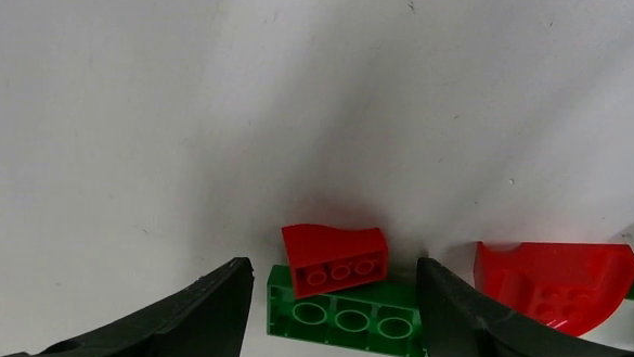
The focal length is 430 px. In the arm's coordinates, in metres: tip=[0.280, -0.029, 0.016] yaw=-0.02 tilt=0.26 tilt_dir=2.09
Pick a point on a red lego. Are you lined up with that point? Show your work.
Red lego: at (331, 258)
Spot straight below the gripper: (331, 267)
Gap right in the image ≈ 0.002 m
Gap up in the image ≈ 0.014 m
Image right, in the arm's axes = (cos(yaw), sin(yaw)) = (cos(-0.02), sin(-0.02)) = (1.000, -0.020)
Image up, in the arm's axes = (-sin(yaw), cos(yaw)) = (0.020, 1.000)
Move = gap right × image right + gap up × image up = 0.002 × (1.000, -0.020) + 0.014 × (0.020, 1.000) = (0.002, 0.014) m
Target = tip + move = (0.280, -0.029) + (0.002, 0.014) = (0.282, -0.015) m
Distance to move = √(0.002² + 0.014²) = 0.014 m
Lined up (within 0.02 m)? 0.014 < 0.02, so yes
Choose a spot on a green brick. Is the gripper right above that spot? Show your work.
Green brick: at (374, 317)
Spot straight below the gripper: (331, 267)
Gap right in the image ≈ 0.016 m
Gap up in the image ≈ -0.021 m
Image right, in the arm's axes = (cos(yaw), sin(yaw)) = (cos(-0.02), sin(-0.02)) = (1.000, -0.020)
Image up, in the arm's axes = (-sin(yaw), cos(yaw)) = (0.020, 1.000)
Move = gap right × image right + gap up × image up = 0.016 × (1.000, -0.020) + (-0.021) × (0.020, 1.000) = (0.016, -0.021) m
Target = tip + move = (0.280, -0.029) + (0.016, -0.021) = (0.296, -0.050) m
Distance to move = √(0.016² + (-0.021)²) = 0.026 m
Lined up (within 0.02 m)? 0.026 ≥ 0.02, so no
